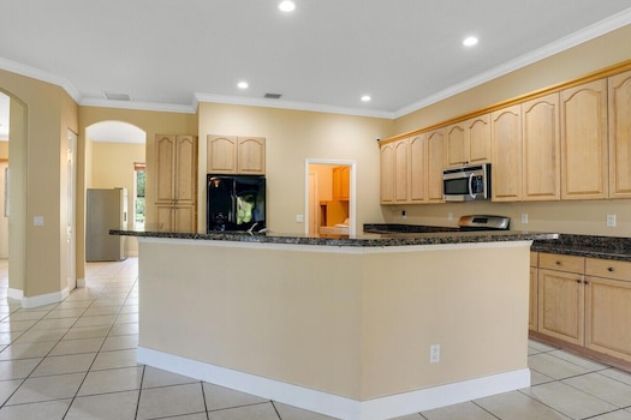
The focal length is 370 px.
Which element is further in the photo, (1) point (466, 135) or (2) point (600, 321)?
(1) point (466, 135)

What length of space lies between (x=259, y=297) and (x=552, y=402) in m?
1.96

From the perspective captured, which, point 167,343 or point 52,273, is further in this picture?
point 52,273

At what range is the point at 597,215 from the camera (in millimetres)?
3527

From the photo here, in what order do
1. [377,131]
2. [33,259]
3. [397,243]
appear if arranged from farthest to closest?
[377,131], [33,259], [397,243]

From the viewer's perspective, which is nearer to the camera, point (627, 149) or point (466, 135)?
point (627, 149)

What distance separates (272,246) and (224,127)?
11.4ft

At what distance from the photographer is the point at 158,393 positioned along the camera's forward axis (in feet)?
7.69

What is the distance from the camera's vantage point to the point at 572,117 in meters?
3.49

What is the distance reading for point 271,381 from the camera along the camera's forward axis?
2297mm

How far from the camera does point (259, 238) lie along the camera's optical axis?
7.39 ft

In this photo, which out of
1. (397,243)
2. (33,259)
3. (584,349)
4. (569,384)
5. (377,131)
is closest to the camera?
(397,243)

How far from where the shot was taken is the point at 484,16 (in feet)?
10.8

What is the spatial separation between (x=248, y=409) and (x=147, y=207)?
4.28 meters

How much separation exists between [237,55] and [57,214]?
307cm

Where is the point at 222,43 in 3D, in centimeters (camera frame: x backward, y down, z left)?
(-371, -168, 94)

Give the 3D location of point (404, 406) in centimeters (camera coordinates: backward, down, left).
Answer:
(-219, 116, -52)

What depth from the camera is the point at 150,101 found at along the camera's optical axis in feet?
18.2

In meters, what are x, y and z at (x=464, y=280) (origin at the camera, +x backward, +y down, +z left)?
(-2.39, 0.45, -0.94)

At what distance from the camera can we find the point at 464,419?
2.17 meters

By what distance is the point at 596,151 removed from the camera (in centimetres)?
331

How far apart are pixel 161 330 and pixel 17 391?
94 centimetres

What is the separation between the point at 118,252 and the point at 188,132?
13.4 ft
